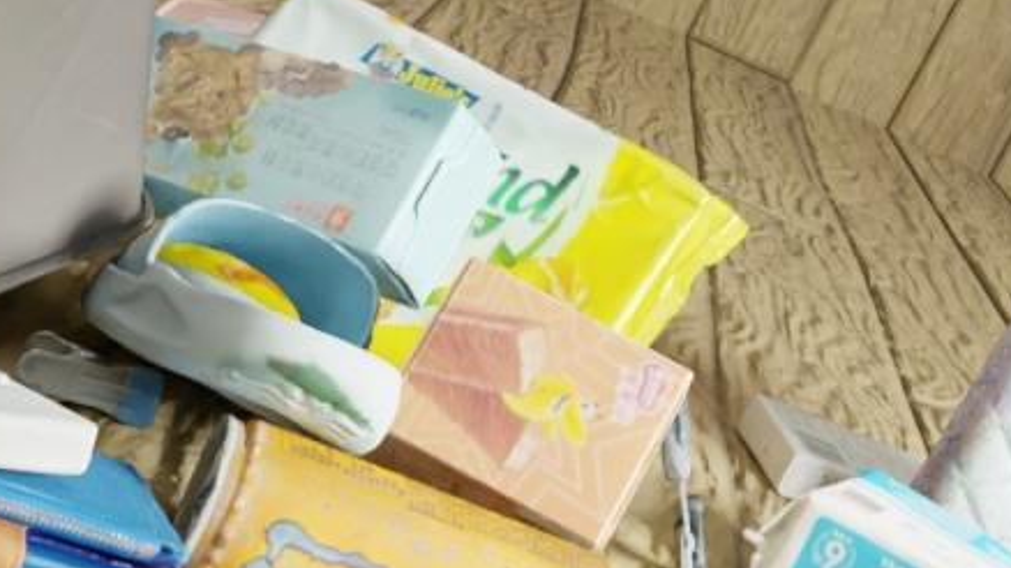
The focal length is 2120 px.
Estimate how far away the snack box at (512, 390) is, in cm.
80.4
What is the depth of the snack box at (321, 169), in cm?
88.8
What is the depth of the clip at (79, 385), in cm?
80.6
